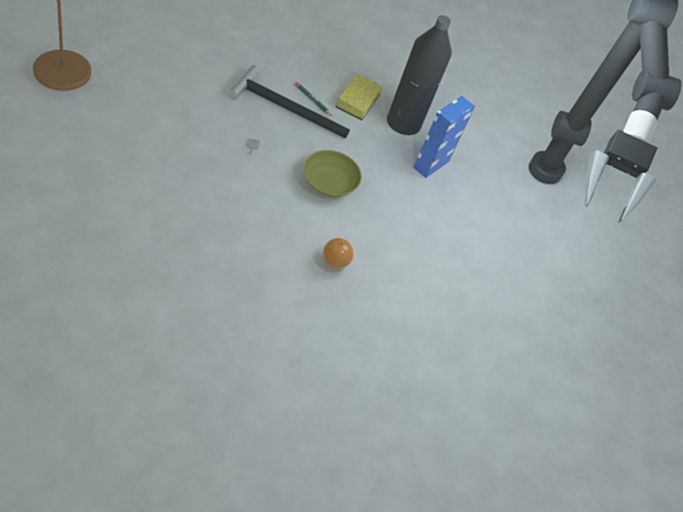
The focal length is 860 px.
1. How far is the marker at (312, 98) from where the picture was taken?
2.04 m
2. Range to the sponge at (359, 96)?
2.05 m
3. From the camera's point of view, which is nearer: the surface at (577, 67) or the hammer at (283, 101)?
the hammer at (283, 101)
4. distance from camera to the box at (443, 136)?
1.87 m
